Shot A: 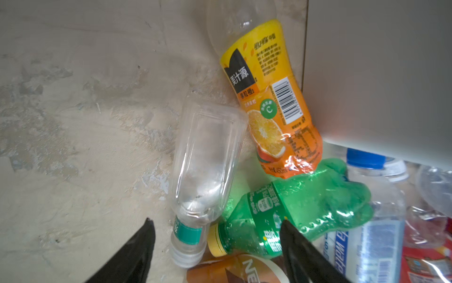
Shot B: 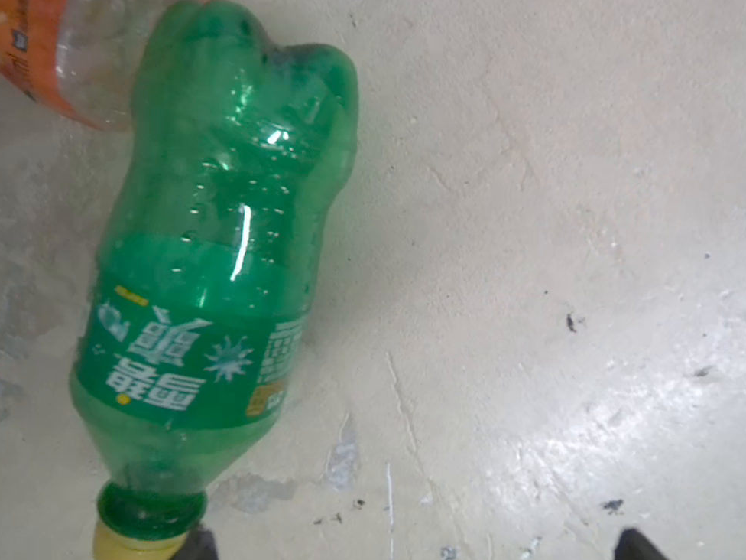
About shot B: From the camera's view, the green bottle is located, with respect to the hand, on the left.
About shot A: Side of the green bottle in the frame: right.
